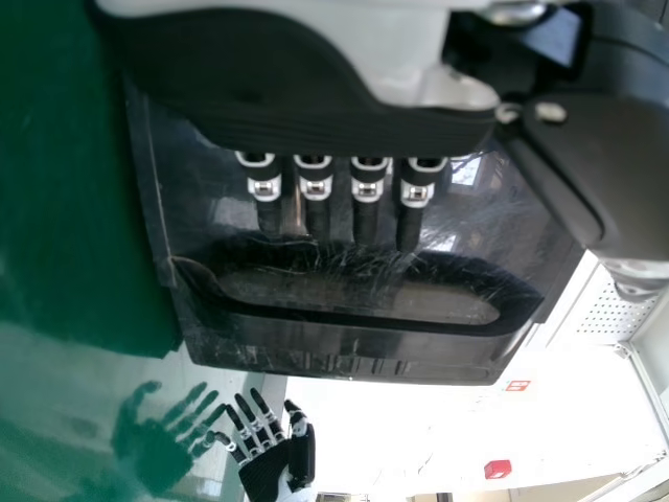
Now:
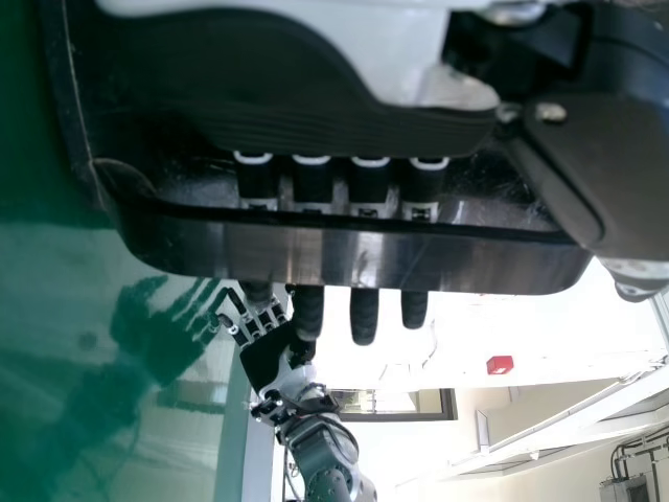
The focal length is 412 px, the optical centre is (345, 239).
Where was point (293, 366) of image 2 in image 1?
[292, 489]
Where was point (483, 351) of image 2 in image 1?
[480, 455]
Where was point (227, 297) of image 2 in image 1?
[225, 413]
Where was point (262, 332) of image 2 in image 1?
[260, 449]
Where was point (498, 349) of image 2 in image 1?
[495, 452]
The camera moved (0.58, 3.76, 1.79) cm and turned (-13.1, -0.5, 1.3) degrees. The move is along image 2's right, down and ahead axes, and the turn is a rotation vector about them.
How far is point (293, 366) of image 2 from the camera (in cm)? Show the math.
Same point in image 1: (292, 489)
Lens distortion: too large to triangulate
Depth by eye ≈ 40.4 cm
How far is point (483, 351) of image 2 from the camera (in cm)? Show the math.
Same point in image 1: (480, 455)
Lens distortion: too large to triangulate
Depth by eye ≈ 126.0 cm
